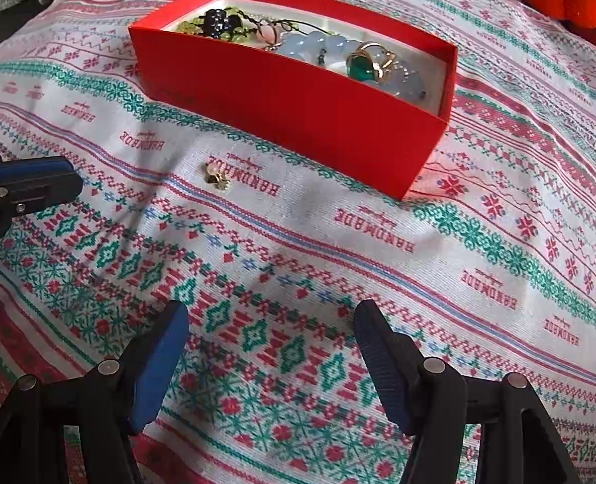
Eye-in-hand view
Input: The surface at [248, 37] — depth? No need to be exact.
Output: Relative to the camera, the surface at [248, 37] sits at a depth of 15 cm.
Input: Can you tell how far the surface at [480, 327] is from the camera? No need to be exact.
Output: The surface at [480, 327] is at a depth of 13 cm.
Input: So which is further, the surface at [120, 13] or the surface at [364, 445]?
Output: Measured from the camera, the farther of the surface at [120, 13] and the surface at [364, 445] is the surface at [120, 13].
Input: Depth reading at the surface at [393, 140]? No need to be exact.
Output: The surface at [393, 140] appears at a camera distance of 13 cm.
Input: the camera and the surface at [294, 328] less than 6 cm apart? True or false?
Output: False.
